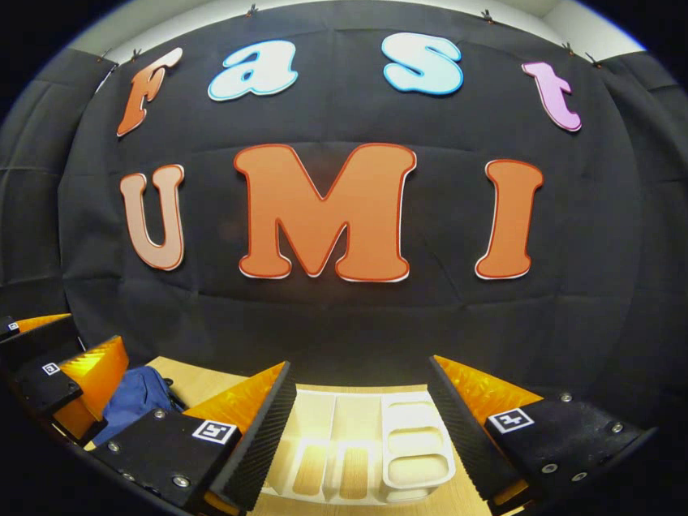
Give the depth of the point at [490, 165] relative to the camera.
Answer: Its depth is about 0.456m.
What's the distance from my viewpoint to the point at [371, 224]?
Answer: Somewhere near 0.495m.
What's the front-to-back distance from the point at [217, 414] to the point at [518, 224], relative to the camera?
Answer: Depth difference is 0.403m.
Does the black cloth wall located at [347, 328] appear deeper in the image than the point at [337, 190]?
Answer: Yep
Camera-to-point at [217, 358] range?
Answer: About 0.628m.
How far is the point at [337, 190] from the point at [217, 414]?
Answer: Around 0.459m.
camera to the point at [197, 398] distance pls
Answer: 0.531m from the camera.
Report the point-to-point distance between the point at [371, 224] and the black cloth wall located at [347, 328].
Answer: Somewhere around 0.266m.
